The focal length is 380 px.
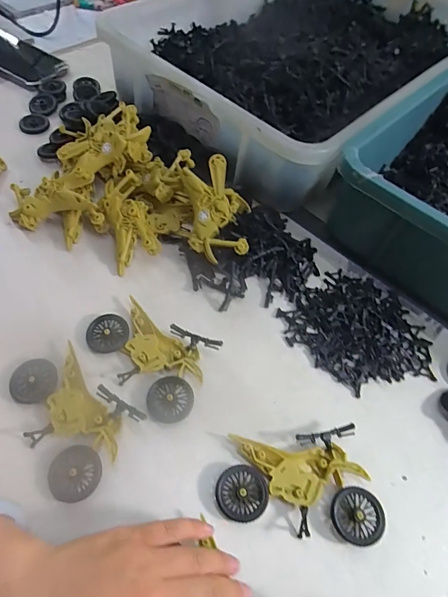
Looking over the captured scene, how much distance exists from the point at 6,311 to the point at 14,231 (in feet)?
0.333

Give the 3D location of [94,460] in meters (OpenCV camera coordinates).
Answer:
(-0.097, 0.120, 0.270)

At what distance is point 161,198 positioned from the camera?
15.37 inches

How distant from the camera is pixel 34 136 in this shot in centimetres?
47.8

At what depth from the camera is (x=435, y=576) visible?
0.882ft

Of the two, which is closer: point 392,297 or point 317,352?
point 317,352

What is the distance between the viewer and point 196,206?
14.63 inches

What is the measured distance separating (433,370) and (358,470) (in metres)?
0.133

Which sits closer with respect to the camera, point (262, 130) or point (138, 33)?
point (262, 130)

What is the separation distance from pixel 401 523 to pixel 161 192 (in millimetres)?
353

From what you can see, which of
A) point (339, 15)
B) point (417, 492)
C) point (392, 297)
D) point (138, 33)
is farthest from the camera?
point (339, 15)

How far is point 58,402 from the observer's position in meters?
0.292

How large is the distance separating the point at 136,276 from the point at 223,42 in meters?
0.356

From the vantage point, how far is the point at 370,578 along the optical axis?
0.264 meters

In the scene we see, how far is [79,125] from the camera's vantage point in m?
0.460

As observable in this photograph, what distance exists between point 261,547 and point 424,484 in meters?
0.139

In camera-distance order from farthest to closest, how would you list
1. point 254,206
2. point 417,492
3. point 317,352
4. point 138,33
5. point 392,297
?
point 138,33
point 254,206
point 392,297
point 317,352
point 417,492

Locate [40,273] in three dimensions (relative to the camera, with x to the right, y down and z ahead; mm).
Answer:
(-184, -24, 366)

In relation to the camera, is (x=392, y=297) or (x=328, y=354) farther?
(x=392, y=297)

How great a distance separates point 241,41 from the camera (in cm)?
51.4

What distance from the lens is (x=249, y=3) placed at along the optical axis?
625 mm

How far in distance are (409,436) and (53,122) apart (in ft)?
1.778

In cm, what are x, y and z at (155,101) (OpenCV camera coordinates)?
(-9.0, -25.0, 48.7)
